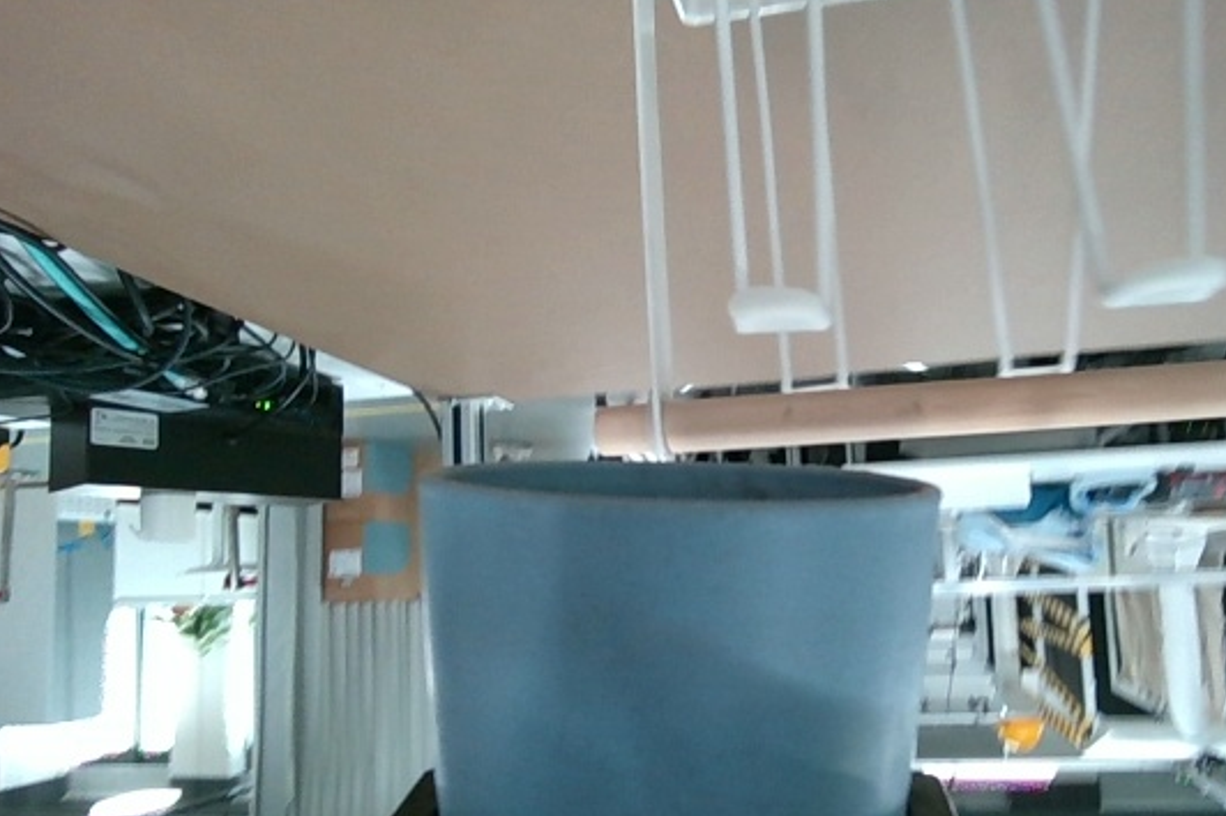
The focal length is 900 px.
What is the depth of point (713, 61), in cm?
36.6
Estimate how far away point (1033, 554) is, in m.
2.142
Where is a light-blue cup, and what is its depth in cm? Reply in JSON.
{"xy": [678, 651], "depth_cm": 10.0}
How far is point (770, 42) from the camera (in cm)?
35.4
